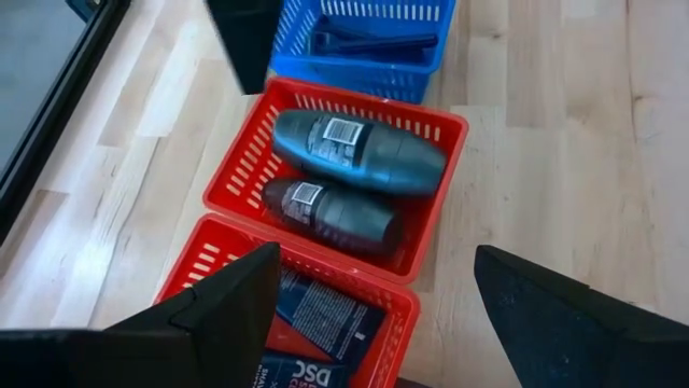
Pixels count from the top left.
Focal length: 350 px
Which one are the fingertips closer to: the red basket located at (x=252, y=165) or the dark grey Dove roll-on deodorant located at (x=346, y=147)? Use a full sentence.
Answer: Out of the red basket located at (x=252, y=165) and the dark grey Dove roll-on deodorant located at (x=346, y=147), the TCP is closer to the dark grey Dove roll-on deodorant.
